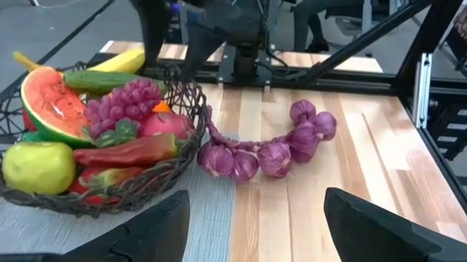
how far to strafe and how far to raise or lower to aim at the yellow banana at pixel x=127, y=62
Answer in a sentence.
Correction is 192 mm left and 44 mm up.
how far to strafe and how far to raise or lower to aim at the cucumber at pixel x=96, y=82
Answer in a sentence.
Correction is 214 mm left and 18 mm up.
How should I move, left or right, to get my gripper in line with the watermelon at pixel x=53, y=104? Tell me briefly.
Left!
Report the depth value at the cucumber at pixel x=96, y=82. Answer in a sentence.
It's 403 mm away.
